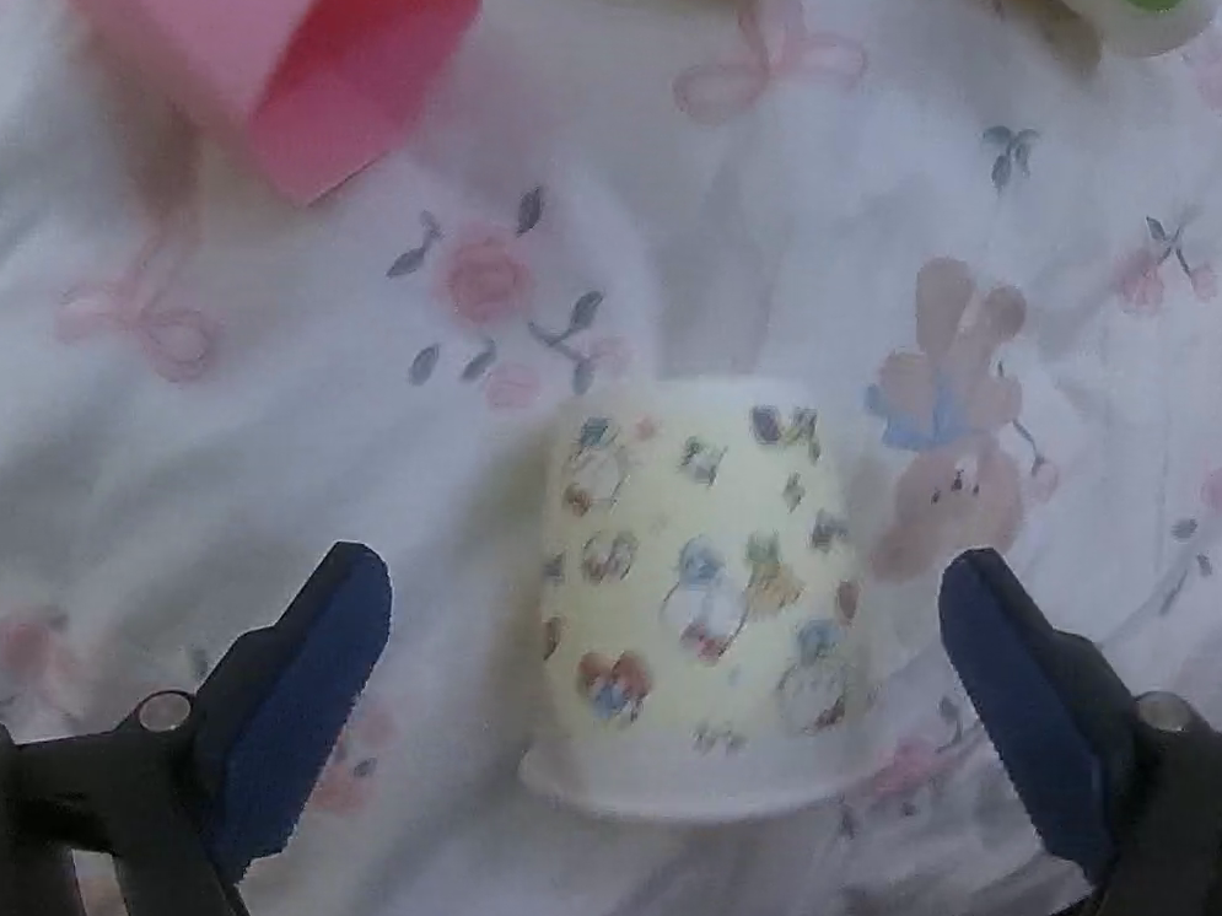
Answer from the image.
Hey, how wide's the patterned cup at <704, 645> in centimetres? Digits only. 5.4
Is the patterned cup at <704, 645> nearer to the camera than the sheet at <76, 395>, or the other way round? patterned cup
